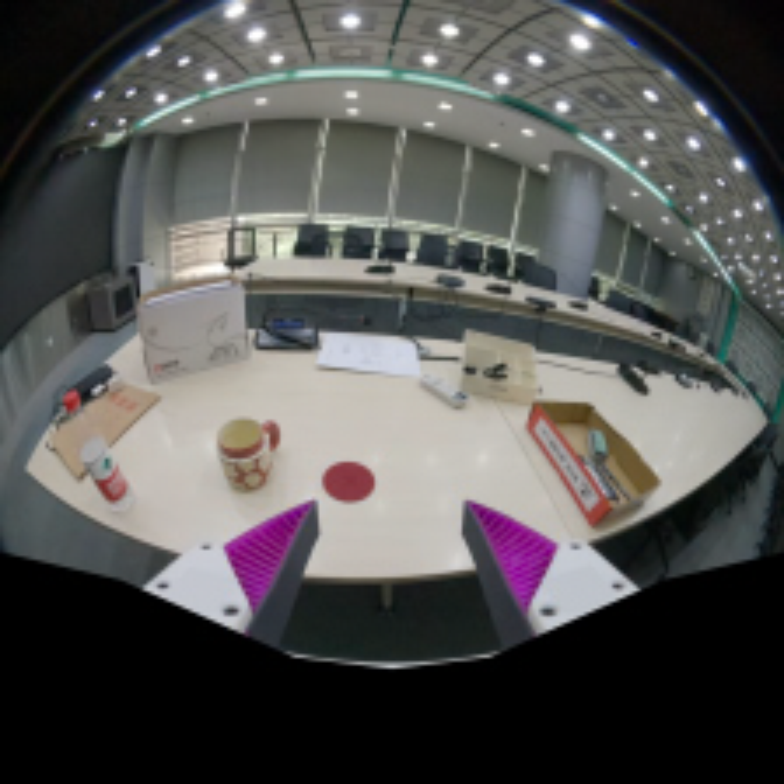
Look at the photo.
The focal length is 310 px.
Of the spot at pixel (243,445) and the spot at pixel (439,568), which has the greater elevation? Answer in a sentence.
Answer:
The spot at pixel (243,445) is higher.
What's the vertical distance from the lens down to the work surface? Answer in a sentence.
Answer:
The camera is at 0.402 m.
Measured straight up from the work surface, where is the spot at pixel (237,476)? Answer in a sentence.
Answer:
It's 0.041 m up.
